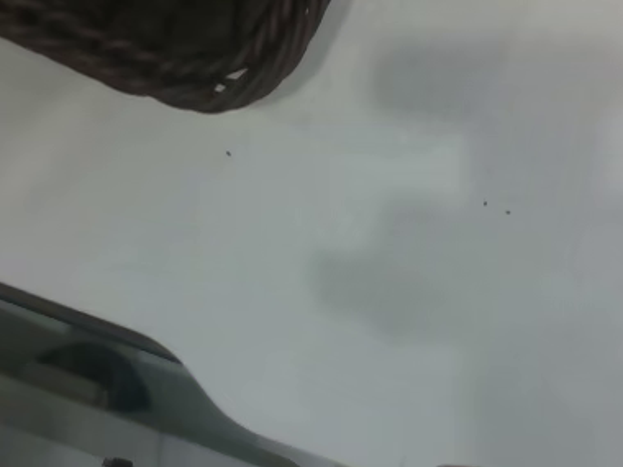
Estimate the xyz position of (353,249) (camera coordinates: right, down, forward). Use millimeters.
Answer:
(17, 7, 417)

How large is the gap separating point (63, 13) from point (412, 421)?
0.731 ft

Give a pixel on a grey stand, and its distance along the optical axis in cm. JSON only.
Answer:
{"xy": [12, 451], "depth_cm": 76.2}

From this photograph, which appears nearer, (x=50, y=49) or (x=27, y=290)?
(x=50, y=49)

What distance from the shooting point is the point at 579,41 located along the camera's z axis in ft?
1.317

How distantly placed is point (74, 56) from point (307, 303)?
155 millimetres

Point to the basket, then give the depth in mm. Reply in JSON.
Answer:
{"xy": [174, 7], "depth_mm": 350}

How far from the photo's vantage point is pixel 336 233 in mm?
417

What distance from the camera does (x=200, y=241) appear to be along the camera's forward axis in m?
0.420

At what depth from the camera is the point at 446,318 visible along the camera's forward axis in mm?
419

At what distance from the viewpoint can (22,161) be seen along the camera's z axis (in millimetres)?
419

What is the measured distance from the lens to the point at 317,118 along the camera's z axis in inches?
16.16

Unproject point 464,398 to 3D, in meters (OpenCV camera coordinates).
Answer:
(0.065, 0.071, 0.423)

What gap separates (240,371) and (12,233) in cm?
11.4

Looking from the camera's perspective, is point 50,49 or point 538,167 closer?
point 50,49

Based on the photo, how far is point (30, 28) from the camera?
311 mm

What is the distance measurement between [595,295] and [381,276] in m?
0.088

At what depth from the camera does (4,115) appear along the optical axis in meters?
0.417
